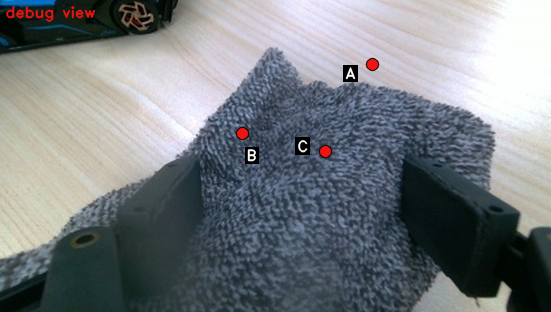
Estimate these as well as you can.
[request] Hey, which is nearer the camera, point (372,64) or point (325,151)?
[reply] point (325,151)
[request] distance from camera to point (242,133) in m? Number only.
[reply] 0.10
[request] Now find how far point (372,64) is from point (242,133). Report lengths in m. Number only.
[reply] 0.09
